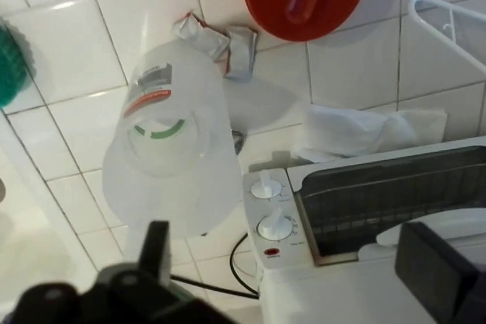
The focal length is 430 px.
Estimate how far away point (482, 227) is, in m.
0.431
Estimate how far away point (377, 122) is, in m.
0.569
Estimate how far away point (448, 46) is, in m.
0.518
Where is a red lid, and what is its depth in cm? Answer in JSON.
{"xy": [299, 6], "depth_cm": 41.8}
